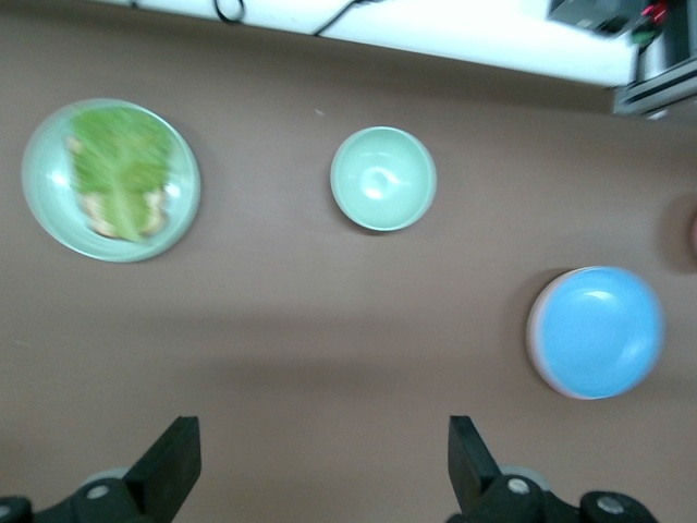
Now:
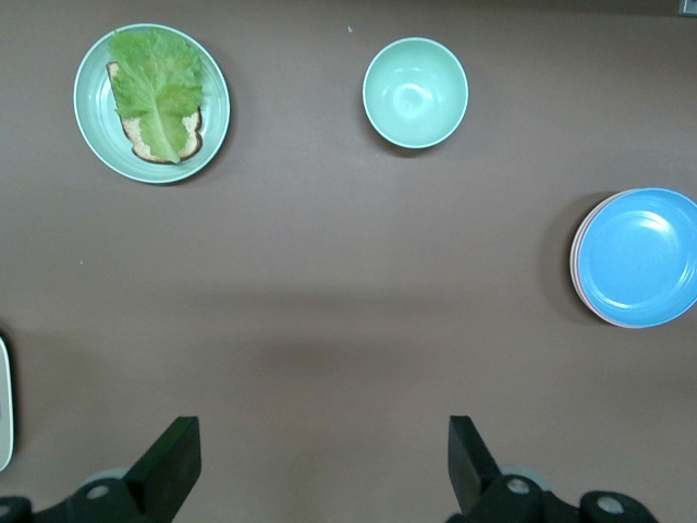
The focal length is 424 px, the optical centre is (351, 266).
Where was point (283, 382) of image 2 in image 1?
[245, 466]
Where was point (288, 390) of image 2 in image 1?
[250, 474]
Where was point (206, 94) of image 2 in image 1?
[171, 170]
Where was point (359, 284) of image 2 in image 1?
[326, 362]
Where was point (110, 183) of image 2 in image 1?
[61, 258]
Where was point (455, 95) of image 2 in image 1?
[420, 181]
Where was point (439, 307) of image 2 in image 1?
[405, 383]
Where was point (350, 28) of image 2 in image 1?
[318, 112]
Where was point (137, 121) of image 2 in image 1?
[95, 196]
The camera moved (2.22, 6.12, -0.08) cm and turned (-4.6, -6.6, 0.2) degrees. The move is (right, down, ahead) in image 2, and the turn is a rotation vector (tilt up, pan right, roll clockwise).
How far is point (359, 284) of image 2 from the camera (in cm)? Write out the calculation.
In image 1: (326, 362)
Lens distortion: small
Without the rotation = (326, 362) rotated by (4.6, 6.6, -0.2) degrees = (375, 327)
Parallax in y = 327 - 284 = 43 px
Pixels from centre = 327 - 266 = 61 px
Depth = (focal length · move down - pixels from centre · move ahead) / parallax = (424 · 6.12 - 61 · (-0.08)) / 43 = (2594.88 - (-4.88)) / 43 = 2599.76 / 43 = 60.5 cm
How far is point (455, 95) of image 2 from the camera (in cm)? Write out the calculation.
In image 1: (420, 181)
Lens distortion: small
Without the rotation = (420, 181) rotated by (4.6, 6.6, -0.2) degrees = (473, 142)
Parallax in y = 142 - 95 = 47 px
Pixels from centre = 142 - 266 = -124 px
Depth = (focal length · move down - pixels from centre · move ahead) / parallax = (424 · 6.12 - (-124) · (-0.08)) / 47 = (2594.88 - 9.92) / 47 = 2584.96 / 47 = 55.0 cm
